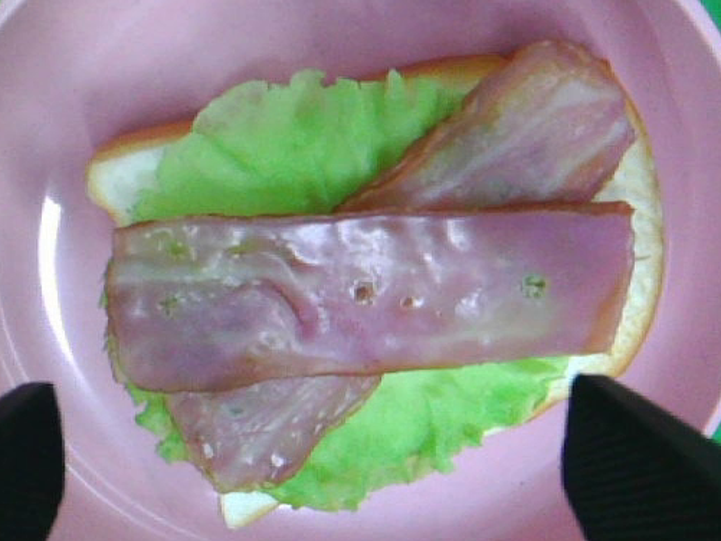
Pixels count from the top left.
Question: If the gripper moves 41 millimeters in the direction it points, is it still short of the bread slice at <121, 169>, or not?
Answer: Yes

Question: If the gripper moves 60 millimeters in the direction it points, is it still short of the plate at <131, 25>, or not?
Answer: Yes

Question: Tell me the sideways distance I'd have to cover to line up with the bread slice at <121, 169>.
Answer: 43 millimeters left

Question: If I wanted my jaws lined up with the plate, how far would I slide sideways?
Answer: 41 millimeters left

